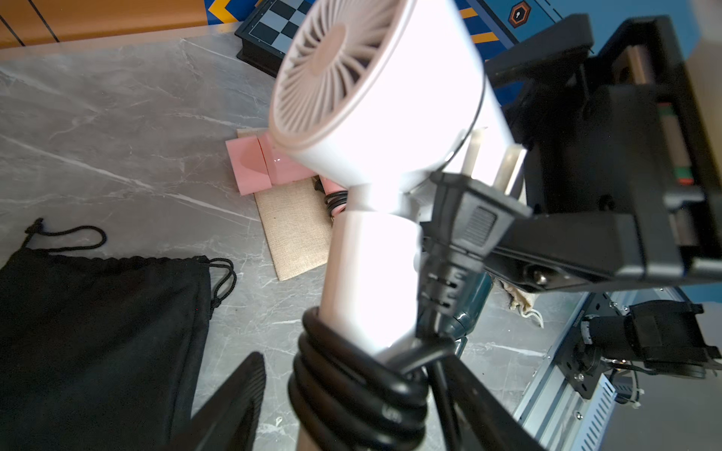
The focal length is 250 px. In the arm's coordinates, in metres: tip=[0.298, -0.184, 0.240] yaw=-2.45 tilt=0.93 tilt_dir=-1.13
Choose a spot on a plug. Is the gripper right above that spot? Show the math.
Plug: at (468, 218)
Spot straight below the gripper: (353, 364)
Gap right in the image: about 0.019 m
Gap up in the image: about 0.039 m
Image right, in the arm's axes = (cos(yaw), sin(yaw)) = (cos(-2.45), sin(-2.45)) = (-0.770, -0.638)
Image up, in the arm's axes = (-sin(yaw), cos(yaw)) = (0.638, -0.770)
Move = gap right * image right + gap up * image up = 0.019 * (-0.770, -0.638) + 0.039 * (0.638, -0.770) = (0.010, -0.042) m
Target = tip + move = (0.298, -0.184) + (0.010, -0.042) = (0.308, -0.226) m
Length of the move = sqrt(0.010^2 + (-0.042)^2) = 0.043 m
Lined up (within 0.02 m)? 0.043 >= 0.02, so no
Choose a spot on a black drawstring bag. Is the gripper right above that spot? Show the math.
Black drawstring bag: at (97, 332)
Spot straight below the gripper: (353, 364)
Gap right in the image: about -0.167 m
Gap up in the image: about 0.015 m
Image right, in the arm's axes = (cos(yaw), sin(yaw)) = (cos(-2.45), sin(-2.45)) = (-0.770, -0.638)
Image up, in the arm's axes = (-sin(yaw), cos(yaw)) = (0.638, -0.770)
Move = gap right * image right + gap up * image up = -0.167 * (-0.770, -0.638) + 0.015 * (0.638, -0.770) = (0.138, 0.095) m
Target = tip + move = (0.298, -0.184) + (0.138, 0.095) = (0.436, -0.089) m
Length of the move = sqrt(0.138^2 + 0.095^2) = 0.168 m
Lined up (within 0.02 m)? 0.168 >= 0.02, so no
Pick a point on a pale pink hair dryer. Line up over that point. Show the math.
Pale pink hair dryer: at (253, 163)
Spot straight below the gripper: (353, 364)
Gap right in the image: about -0.070 m
Gap up in the image: about 0.197 m
Image right, in the arm's axes = (cos(yaw), sin(yaw)) = (cos(-2.45), sin(-2.45)) = (-0.770, -0.638)
Image up, in the arm's axes = (-sin(yaw), cos(yaw)) = (0.638, -0.770)
Move = gap right * image right + gap up * image up = -0.070 * (-0.770, -0.638) + 0.197 * (0.638, -0.770) = (0.180, -0.107) m
Target = tip + move = (0.298, -0.184) + (0.180, -0.107) = (0.478, -0.291) m
Length of the move = sqrt(0.180^2 + (-0.107)^2) = 0.209 m
Lined up to begin with (within 0.02 m)? 0.209 >= 0.02, so no
